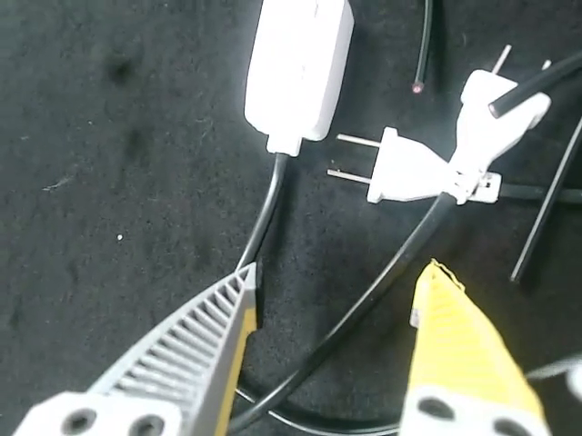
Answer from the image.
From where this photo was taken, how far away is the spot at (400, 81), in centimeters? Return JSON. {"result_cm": 14.7}
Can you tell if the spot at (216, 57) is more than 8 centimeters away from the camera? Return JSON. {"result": true}
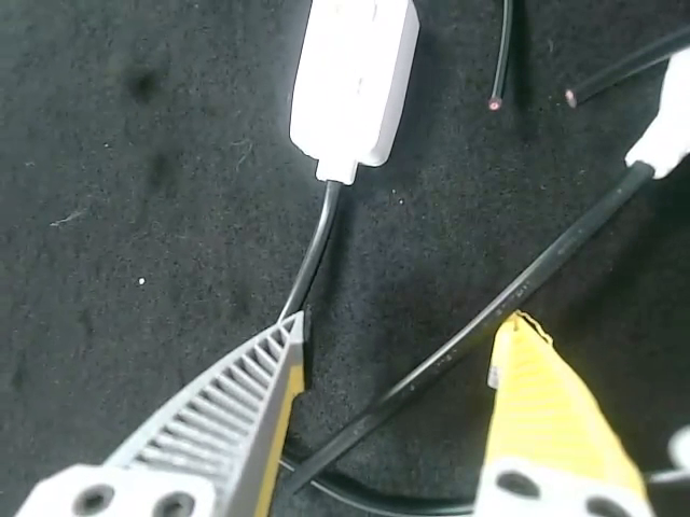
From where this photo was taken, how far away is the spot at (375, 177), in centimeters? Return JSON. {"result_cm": 15.4}
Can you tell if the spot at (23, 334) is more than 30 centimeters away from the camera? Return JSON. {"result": false}
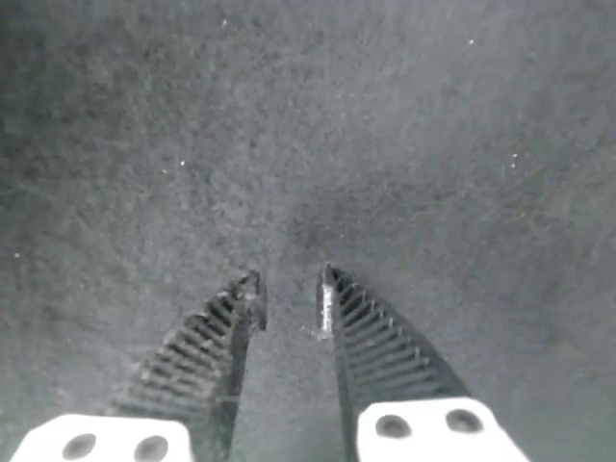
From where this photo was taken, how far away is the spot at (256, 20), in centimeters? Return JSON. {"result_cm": 11.2}
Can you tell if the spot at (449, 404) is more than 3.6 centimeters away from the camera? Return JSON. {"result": true}
